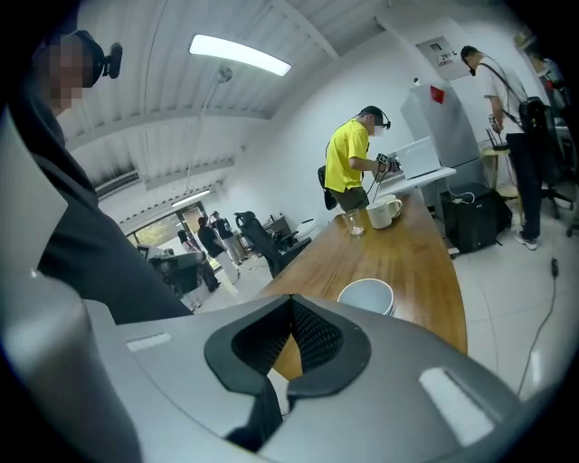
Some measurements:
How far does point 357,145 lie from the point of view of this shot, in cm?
86.7
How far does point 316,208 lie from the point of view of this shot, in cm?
263.2
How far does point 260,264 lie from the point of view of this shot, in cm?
314.8
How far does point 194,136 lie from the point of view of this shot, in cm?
186.1
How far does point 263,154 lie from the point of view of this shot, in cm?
280.1
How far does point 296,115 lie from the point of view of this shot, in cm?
198.6
